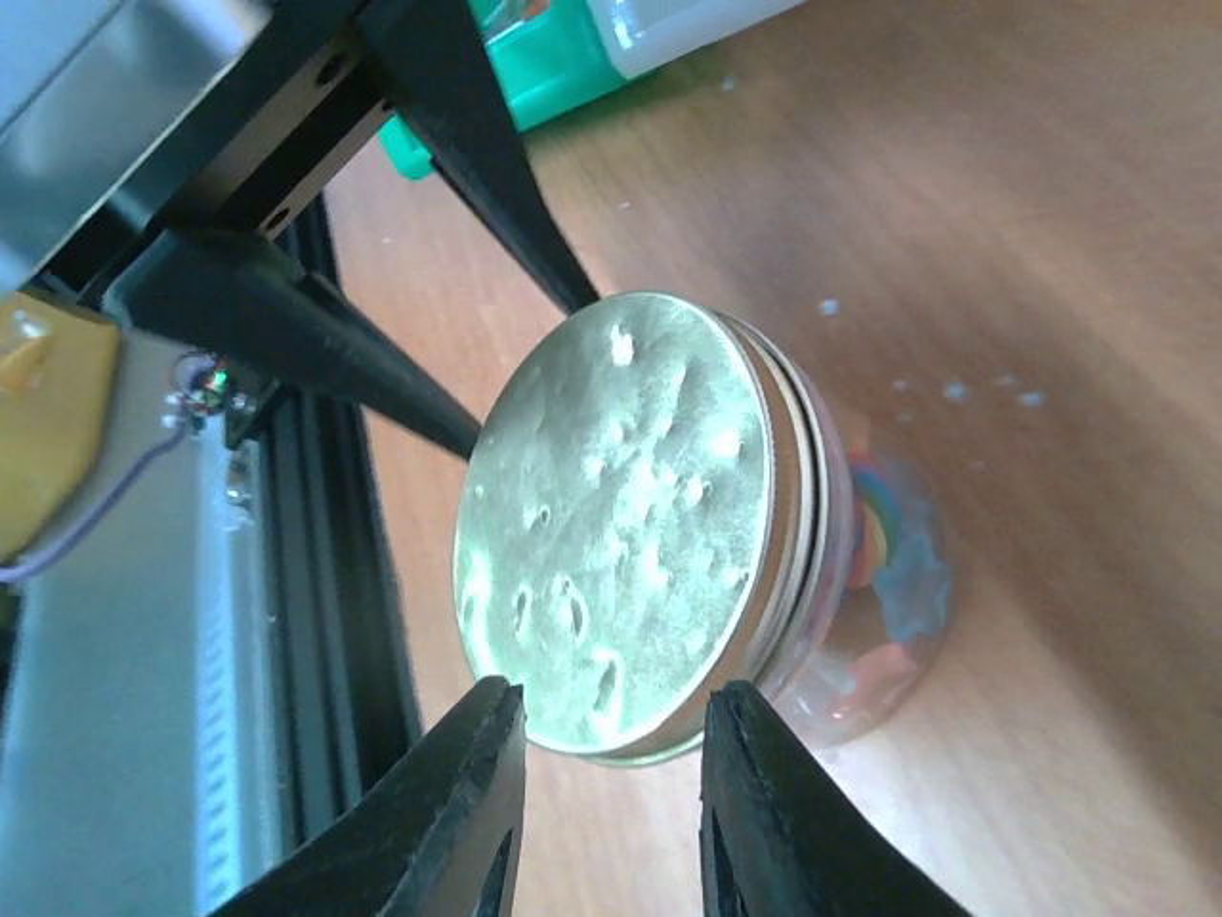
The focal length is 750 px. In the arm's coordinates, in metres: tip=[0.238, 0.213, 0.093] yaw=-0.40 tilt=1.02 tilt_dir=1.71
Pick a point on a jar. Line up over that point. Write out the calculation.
Jar: pixel (888, 633)
Where the gripper would land: (672, 725)
Gap right in the picture ~ 0.010 m
Gap up in the picture ~ 0.018 m
Picture right, in the arm's axes = (cos(yaw), sin(yaw)) = (cos(-0.40), sin(-0.40)) = (0.921, -0.389)
Picture up, in the arm's axes = (-sin(yaw), cos(yaw)) = (0.389, 0.921)
Move = gap right * picture right + gap up * picture up = 0.010 * (0.921, -0.389) + 0.018 * (0.389, 0.921) = (0.016, 0.013) m
Target = tip + move = (0.238, 0.213) + (0.016, 0.013) = (0.254, 0.226) m
Length of the move = sqrt(0.016**2 + 0.013**2) = 0.021 m
Lined up before the move (within 0.02 m)? 0.021 >= 0.02, so no
